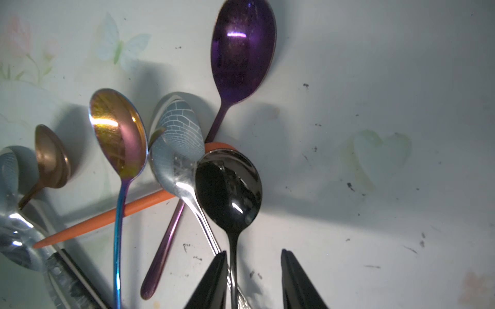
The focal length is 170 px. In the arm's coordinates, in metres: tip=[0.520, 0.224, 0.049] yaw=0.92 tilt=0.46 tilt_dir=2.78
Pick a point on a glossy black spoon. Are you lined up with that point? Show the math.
Glossy black spoon: at (227, 187)
Going straight down, the gripper lands at: (254, 230)
Offset right in the image ≈ -0.012 m
Offset up in the image ≈ 0.035 m
Image right, in the arm's axes = (cos(yaw), sin(yaw)) = (cos(0.92), sin(0.92)) = (0.606, 0.796)
Image up, in the arm's axes = (-sin(yaw), cos(yaw)) = (-0.796, 0.606)
Move = offset right × image right + offset up × image up = -0.012 × (0.606, 0.796) + 0.035 × (-0.796, 0.606) = (-0.035, 0.012) m
Goal = tip + move = (0.520, 0.224) + (-0.035, 0.012) = (0.485, 0.236) m
Length of the move = √((-0.035)² + 0.012²) = 0.037 m
Lined up (within 0.02 m)? 0.037 ≥ 0.02, so no
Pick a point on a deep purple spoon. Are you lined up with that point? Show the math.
Deep purple spoon: at (242, 50)
Going straight down, the gripper lands at: (254, 230)
Offset right in the image ≈ -0.006 m
Offset up in the image ≈ 0.111 m
Image right, in the arm's axes = (cos(yaw), sin(yaw)) = (cos(0.92), sin(0.92)) = (0.606, 0.796)
Image up, in the arm's axes = (-sin(yaw), cos(yaw)) = (-0.796, 0.606)
Move = offset right × image right + offset up × image up = -0.006 × (0.606, 0.796) + 0.111 × (-0.796, 0.606) = (-0.092, 0.062) m
Goal = tip + move = (0.520, 0.224) + (-0.092, 0.062) = (0.428, 0.286) m
Length of the move = √((-0.092)² + 0.062²) = 0.111 m
Lined up (within 0.02 m)? 0.111 ≥ 0.02, so no
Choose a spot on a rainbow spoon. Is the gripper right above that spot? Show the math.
Rainbow spoon: at (117, 134)
Going straight down, the gripper lands at: (254, 230)
Offset right in the image ≈ -0.086 m
Offset up in the image ≈ 0.064 m
Image right, in the arm's axes = (cos(yaw), sin(yaw)) = (cos(0.92), sin(0.92)) = (0.606, 0.796)
Image up, in the arm's axes = (-sin(yaw), cos(yaw)) = (-0.796, 0.606)
Move = offset right × image right + offset up × image up = -0.086 × (0.606, 0.796) + 0.064 × (-0.796, 0.606) = (-0.103, -0.030) m
Goal = tip + move = (0.520, 0.224) + (-0.103, -0.030) = (0.417, 0.194) m
Length of the move = √((-0.103)² + (-0.030)²) = 0.107 m
Lined up (within 0.02 m)? 0.107 ≥ 0.02, so no
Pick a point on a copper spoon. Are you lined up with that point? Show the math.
Copper spoon: at (52, 157)
Going straight down, the gripper lands at: (254, 230)
Offset right in the image ≈ -0.146 m
Offset up in the image ≈ 0.048 m
Image right, in the arm's axes = (cos(yaw), sin(yaw)) = (cos(0.92), sin(0.92)) = (0.606, 0.796)
Image up, in the arm's axes = (-sin(yaw), cos(yaw)) = (-0.796, 0.606)
Move = offset right × image right + offset up × image up = -0.146 × (0.606, 0.796) + 0.048 × (-0.796, 0.606) = (-0.127, -0.087) m
Goal = tip + move = (0.520, 0.224) + (-0.127, -0.087) = (0.393, 0.137) m
Length of the move = √((-0.127)² + (-0.087)²) = 0.154 m
Lined up (within 0.02 m)? 0.154 ≥ 0.02, so no
